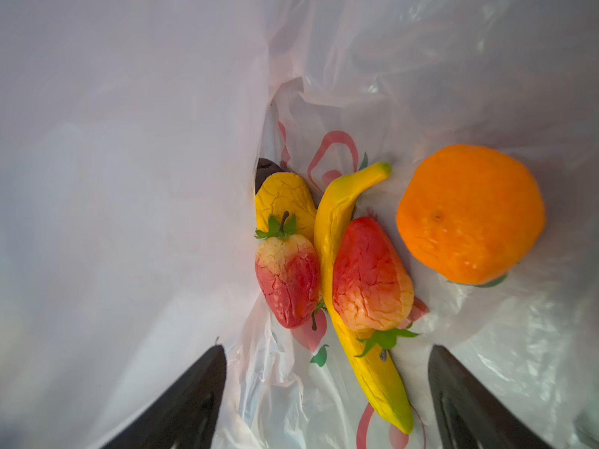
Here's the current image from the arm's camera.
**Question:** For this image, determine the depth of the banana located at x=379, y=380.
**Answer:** Maybe 179 mm.

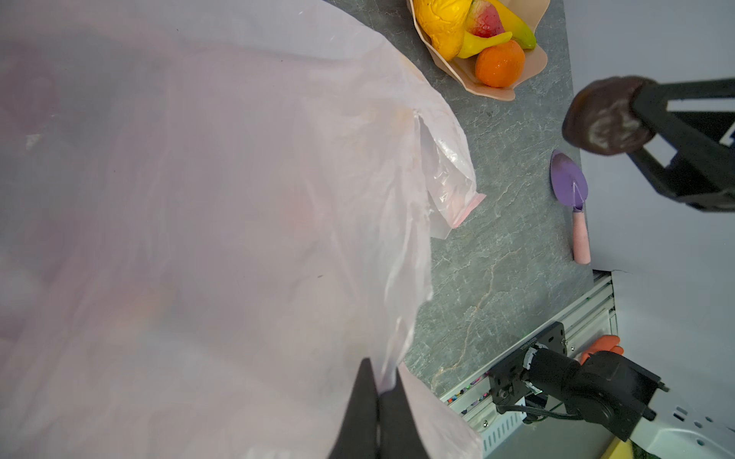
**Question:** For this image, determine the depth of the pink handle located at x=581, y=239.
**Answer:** Maybe 507 mm.

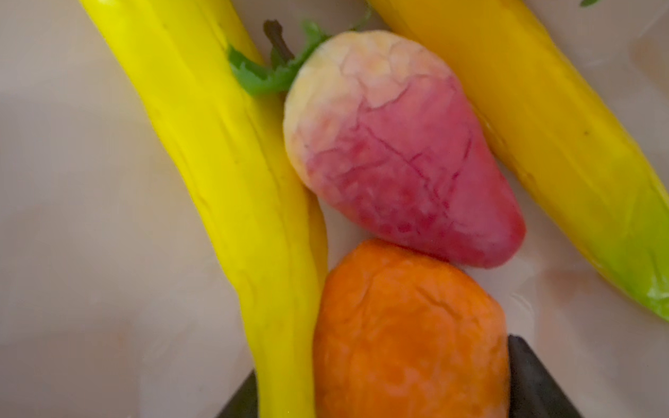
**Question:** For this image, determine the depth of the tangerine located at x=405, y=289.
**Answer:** Maybe 77 mm.

